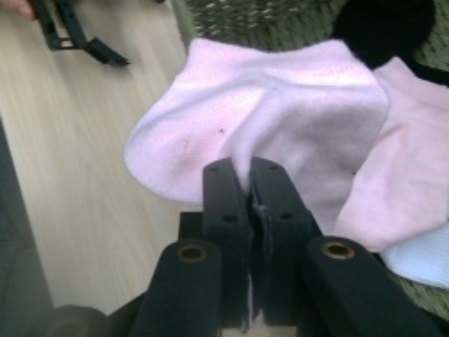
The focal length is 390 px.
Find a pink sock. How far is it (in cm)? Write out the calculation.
Pixel: (396, 204)
Edges: (384, 248), (427, 82)
Size in pixels = √((427 - 384)² + (248 - 82)²) = 171 px
True size ≈ 13.6 cm
Distance from the camera = focal length · true size / size in pixels = 390 · 13.6 / 171 = 31.0 cm
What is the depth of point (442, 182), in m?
0.288
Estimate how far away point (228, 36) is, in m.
0.356
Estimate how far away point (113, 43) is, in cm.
39.1
